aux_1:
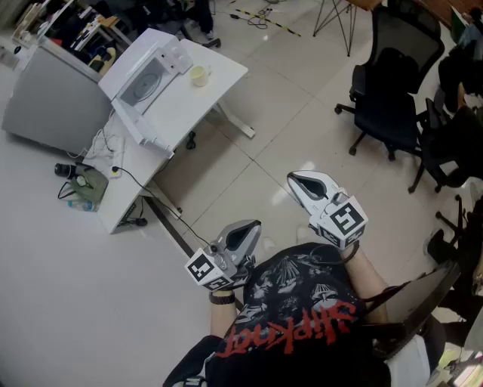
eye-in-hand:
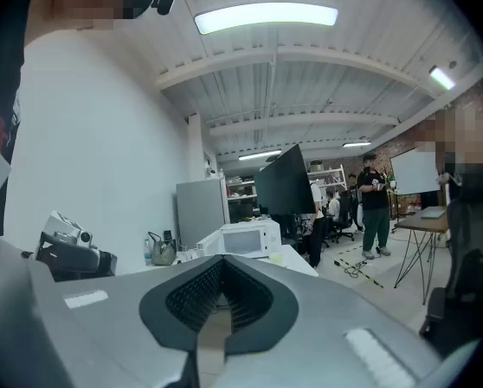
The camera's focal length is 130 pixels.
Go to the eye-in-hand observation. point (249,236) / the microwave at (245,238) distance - 0.04 m.
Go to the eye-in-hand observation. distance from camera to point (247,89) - 1.79 m.
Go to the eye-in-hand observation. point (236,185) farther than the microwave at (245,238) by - 3.11 m.
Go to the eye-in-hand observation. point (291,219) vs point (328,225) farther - Point (328,225).
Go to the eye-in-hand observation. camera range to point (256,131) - 3.11 m.
